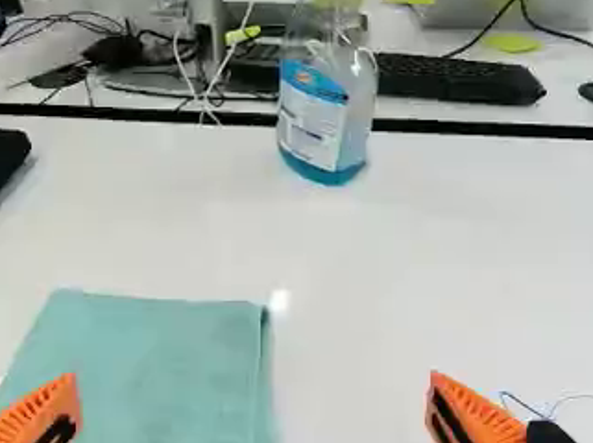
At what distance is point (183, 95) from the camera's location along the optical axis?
65.2 centimetres

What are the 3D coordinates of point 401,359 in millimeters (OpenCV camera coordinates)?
(78, 103, 329)

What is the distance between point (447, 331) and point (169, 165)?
353mm

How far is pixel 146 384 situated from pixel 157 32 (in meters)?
0.636

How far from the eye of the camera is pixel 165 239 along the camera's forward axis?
1.376 ft

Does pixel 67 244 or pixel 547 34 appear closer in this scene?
pixel 67 244

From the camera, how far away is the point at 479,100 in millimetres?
668

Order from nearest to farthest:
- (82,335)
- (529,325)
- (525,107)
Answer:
(82,335) → (529,325) → (525,107)

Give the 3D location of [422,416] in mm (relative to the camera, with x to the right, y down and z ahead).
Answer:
(85, 132, 292)

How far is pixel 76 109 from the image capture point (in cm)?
61.9

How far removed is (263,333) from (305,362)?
0.042 metres

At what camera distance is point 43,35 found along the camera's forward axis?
2.282 ft

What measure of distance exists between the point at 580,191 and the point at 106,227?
0.505 meters

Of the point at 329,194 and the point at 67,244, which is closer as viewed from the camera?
the point at 67,244

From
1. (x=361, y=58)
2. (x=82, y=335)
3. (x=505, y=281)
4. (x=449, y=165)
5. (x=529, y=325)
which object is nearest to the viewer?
(x=82, y=335)

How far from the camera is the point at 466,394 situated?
6.06 inches

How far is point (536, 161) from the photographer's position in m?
0.565

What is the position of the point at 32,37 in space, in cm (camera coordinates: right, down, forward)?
(-41.3, -28.6, 68.9)

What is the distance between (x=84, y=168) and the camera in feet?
1.661

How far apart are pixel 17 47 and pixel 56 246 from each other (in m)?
0.441

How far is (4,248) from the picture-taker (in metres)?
0.394

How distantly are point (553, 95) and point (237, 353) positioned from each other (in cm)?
63.1

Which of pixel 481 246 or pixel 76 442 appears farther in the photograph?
pixel 481 246
